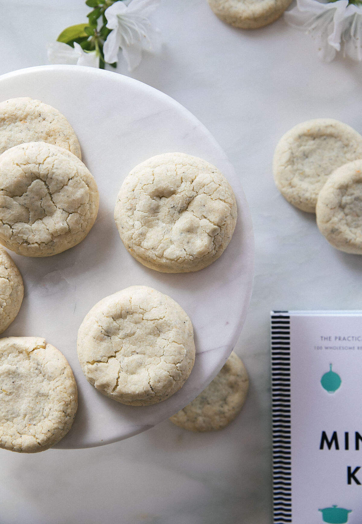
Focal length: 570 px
**the round sugar cookie at pixel (176,213), width
[centimetres] Just the number.**
7.6

**Determine whether the green leaf at pixel (73,33) is wider than 3 centimeters.**
No.

**I want the one farther from the camera, the round sugar cookie at pixel (176,213) or the white flower at pixel (71,55).**
white flower

